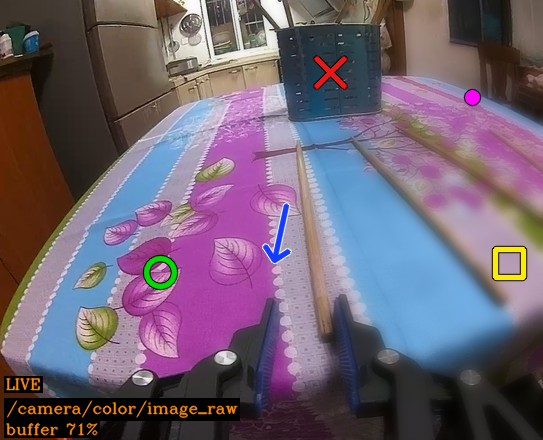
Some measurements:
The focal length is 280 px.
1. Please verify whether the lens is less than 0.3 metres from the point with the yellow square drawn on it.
yes
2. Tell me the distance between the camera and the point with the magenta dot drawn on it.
approx. 0.467 metres
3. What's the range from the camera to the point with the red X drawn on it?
approx. 0.341 metres
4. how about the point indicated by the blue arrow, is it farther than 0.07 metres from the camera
yes
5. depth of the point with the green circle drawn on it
approx. 0.177 metres
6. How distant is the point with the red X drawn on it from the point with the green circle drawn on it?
approx. 0.329 metres
